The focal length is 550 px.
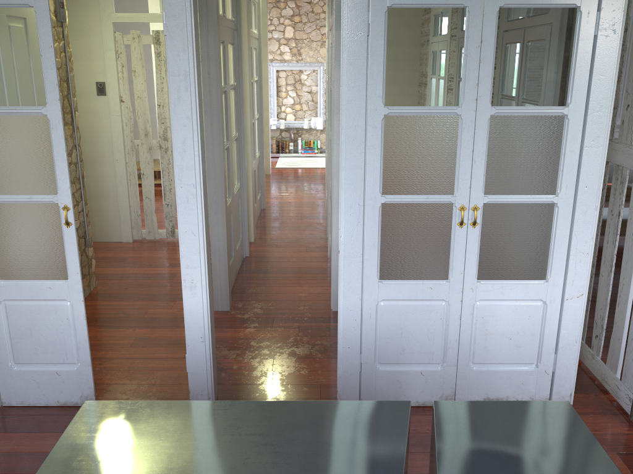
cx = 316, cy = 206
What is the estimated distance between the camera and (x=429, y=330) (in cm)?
288

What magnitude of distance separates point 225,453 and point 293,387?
4.99 feet

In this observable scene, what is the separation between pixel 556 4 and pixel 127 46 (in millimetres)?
7565

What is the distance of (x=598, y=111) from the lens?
8.41ft

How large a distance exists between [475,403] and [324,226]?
14.3 ft

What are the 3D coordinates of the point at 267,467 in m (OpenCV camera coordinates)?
(-0.15, 0.77, 1.62)

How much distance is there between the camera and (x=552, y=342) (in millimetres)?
2884

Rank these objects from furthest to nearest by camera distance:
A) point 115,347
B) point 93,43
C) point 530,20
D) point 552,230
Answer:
point 93,43
point 115,347
point 552,230
point 530,20

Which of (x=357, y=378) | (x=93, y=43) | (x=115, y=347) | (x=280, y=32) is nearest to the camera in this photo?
(x=357, y=378)

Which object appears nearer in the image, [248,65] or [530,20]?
[530,20]

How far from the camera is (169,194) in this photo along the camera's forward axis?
5.62m

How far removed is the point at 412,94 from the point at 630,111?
1245 millimetres

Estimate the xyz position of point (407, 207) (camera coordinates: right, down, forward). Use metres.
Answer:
(0.45, 0.01, 2.71)

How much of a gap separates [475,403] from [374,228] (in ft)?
3.38

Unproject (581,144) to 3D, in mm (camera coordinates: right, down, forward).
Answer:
(1273, -297, 2631)

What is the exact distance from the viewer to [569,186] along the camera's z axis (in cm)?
267

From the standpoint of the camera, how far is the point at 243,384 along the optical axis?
10.5 feet

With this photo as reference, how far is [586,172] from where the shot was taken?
104 inches

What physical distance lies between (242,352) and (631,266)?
2323 mm

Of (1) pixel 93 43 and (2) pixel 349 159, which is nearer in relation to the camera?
(2) pixel 349 159

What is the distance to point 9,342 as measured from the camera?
9.53 feet

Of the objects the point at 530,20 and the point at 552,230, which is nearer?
the point at 530,20

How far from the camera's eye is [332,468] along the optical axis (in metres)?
1.61
